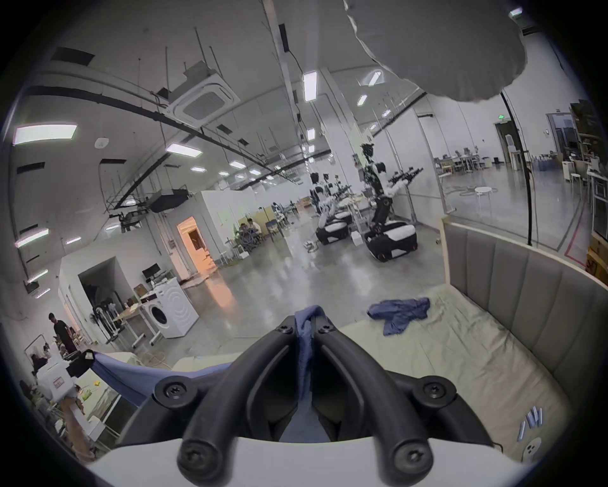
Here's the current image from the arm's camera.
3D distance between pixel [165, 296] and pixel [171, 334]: 0.71 meters
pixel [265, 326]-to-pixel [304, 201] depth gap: 5.27 meters
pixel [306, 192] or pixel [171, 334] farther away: pixel [306, 192]
